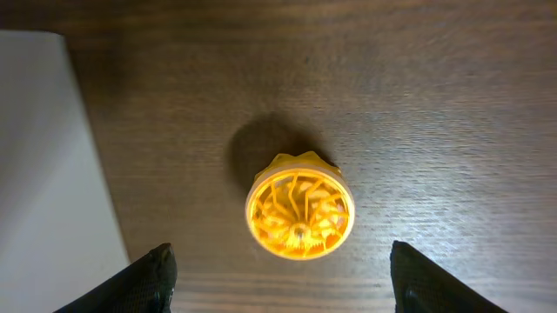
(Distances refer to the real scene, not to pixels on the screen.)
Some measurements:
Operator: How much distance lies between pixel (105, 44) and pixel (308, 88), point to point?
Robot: Around 9.8 cm
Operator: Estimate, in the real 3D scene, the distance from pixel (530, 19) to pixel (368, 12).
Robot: Around 6.8 cm
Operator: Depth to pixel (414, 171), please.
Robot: Around 14.8 cm
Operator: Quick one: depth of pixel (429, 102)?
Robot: Around 13.4 cm
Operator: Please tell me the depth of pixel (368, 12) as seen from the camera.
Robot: Around 12.2 cm
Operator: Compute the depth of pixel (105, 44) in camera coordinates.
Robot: Around 13.2 cm
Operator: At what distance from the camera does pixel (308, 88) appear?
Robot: Around 13.5 cm
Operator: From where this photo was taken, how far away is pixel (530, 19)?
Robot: Around 11.9 cm
